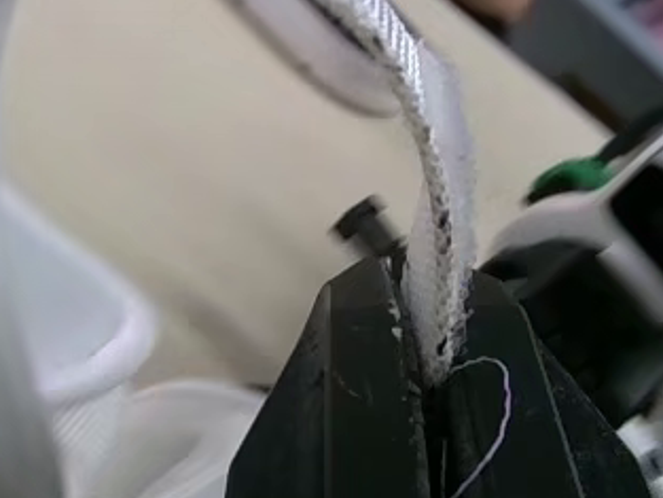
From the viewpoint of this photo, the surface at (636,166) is 6.5 in away.
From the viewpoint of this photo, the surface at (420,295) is 3.0 in away.
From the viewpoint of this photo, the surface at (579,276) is 7.4 in away.
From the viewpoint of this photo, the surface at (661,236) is 6.6 in away.
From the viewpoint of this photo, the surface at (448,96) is 2.8 in away.
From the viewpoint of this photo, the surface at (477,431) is 2.6 in away.
